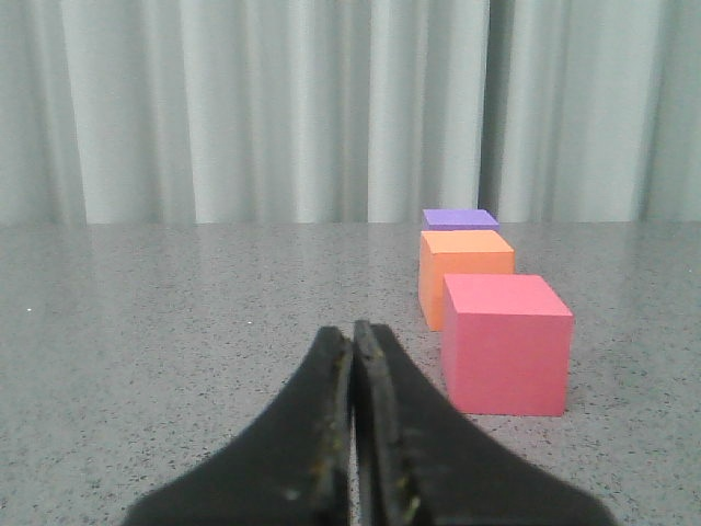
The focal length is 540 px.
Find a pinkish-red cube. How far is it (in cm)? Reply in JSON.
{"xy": [507, 326], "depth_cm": 28.4}
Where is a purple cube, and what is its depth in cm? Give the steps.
Location: (444, 218)
Edges: (423, 219), (496, 220)
Apparent size = √((496 − 423)² + (220 − 219)²) = 73 px
Real size ≈ 6.5 cm
Distance from the camera = focal length × real size / apparent size = 540 × 6.5 / 73 = 48.1 cm
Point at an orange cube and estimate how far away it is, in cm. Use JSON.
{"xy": [456, 251], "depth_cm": 38.5}
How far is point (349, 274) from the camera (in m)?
0.524
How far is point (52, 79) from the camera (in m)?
0.691
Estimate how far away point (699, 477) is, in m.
0.250
